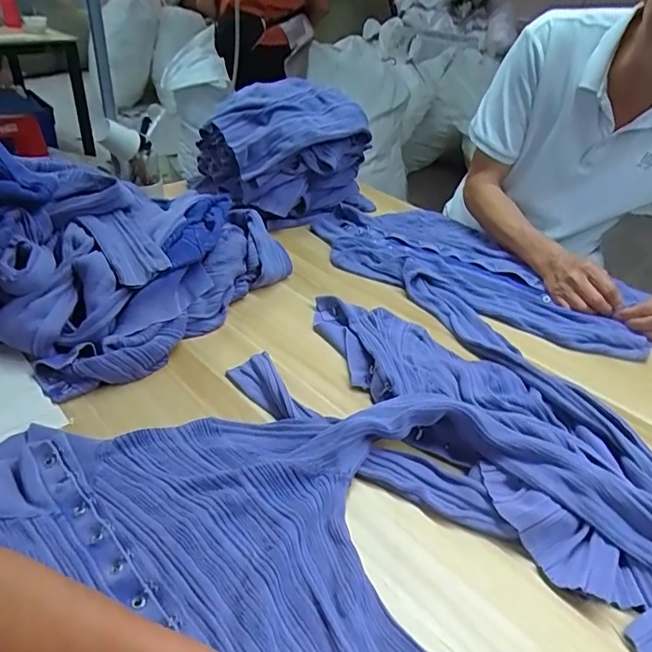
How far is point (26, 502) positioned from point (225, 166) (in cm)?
69.3

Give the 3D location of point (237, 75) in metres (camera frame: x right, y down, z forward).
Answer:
(-0.276, -0.783, 1.597)

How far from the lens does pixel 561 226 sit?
1.024 metres

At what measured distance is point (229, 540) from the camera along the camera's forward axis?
1.497ft

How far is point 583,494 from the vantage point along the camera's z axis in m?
0.476

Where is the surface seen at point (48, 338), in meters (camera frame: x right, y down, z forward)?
(-0.334, 0.015, 0.615)

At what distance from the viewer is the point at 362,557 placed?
0.452 meters

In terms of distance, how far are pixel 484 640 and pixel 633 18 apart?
36.12 inches

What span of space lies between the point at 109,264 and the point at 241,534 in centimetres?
38.5

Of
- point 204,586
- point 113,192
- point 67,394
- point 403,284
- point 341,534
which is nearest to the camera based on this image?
point 204,586

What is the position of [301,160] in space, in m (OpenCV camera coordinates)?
(-0.045, -0.304, 0.939)

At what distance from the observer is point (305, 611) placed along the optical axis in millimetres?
410

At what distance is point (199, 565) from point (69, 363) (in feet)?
0.975

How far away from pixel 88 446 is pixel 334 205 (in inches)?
27.02

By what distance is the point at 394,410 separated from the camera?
552mm

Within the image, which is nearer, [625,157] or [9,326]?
[9,326]

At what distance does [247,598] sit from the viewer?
0.410 metres

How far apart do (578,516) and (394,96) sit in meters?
2.010

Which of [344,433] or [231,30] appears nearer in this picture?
[344,433]

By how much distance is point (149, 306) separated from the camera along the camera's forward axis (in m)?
0.646

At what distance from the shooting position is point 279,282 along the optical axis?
817mm

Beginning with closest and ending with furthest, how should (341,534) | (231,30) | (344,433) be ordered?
1. (341,534)
2. (344,433)
3. (231,30)

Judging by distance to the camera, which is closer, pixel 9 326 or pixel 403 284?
pixel 9 326
